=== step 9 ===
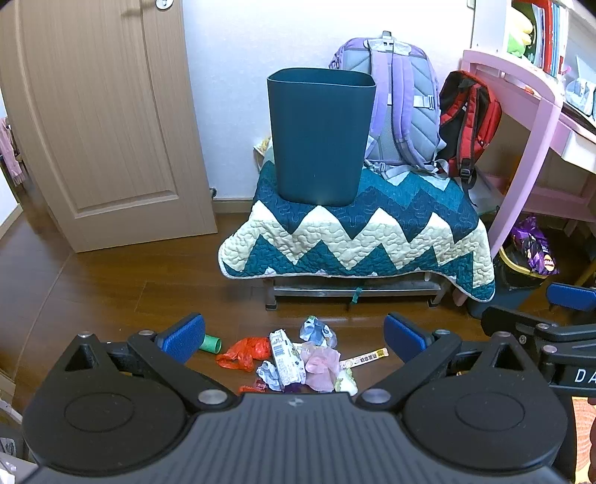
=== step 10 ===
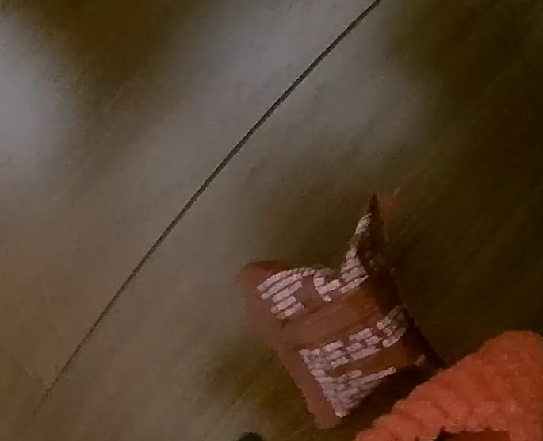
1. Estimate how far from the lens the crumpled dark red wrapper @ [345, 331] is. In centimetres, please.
16.8 cm
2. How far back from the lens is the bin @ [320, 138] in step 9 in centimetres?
52.5 cm
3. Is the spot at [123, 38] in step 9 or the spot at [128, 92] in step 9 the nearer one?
the spot at [123, 38] in step 9
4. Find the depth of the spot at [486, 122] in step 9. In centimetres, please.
61.0 cm
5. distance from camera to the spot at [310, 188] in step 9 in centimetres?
61.9 cm
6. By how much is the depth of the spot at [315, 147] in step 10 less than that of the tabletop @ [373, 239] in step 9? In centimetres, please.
44.1 cm
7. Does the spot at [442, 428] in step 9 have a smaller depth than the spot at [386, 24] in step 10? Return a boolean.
true
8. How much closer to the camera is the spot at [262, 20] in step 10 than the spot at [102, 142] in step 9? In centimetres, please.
56.1 cm
